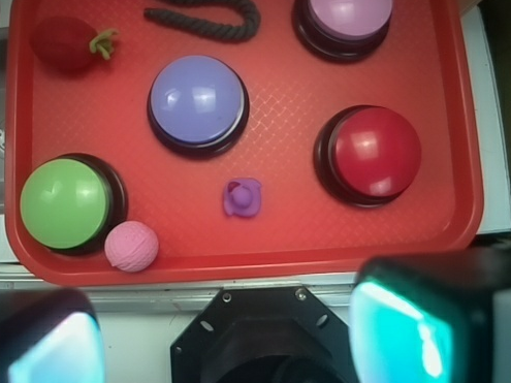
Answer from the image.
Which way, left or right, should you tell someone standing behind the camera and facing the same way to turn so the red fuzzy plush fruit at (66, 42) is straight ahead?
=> Left.
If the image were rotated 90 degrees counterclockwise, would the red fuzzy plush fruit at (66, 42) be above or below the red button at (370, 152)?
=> Below.
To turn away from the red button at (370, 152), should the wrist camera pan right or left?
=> Left.
